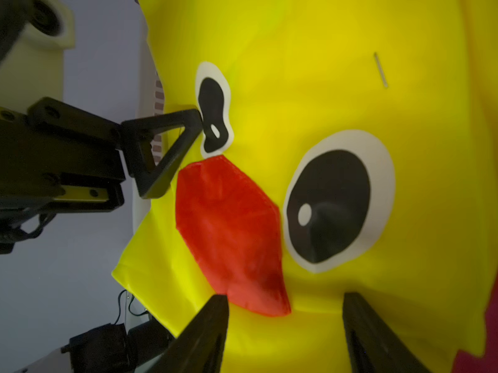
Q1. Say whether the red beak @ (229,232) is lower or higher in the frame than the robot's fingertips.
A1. higher

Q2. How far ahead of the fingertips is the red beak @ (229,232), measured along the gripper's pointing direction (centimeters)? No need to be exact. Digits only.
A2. 4

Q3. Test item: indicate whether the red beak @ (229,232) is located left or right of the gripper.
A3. left

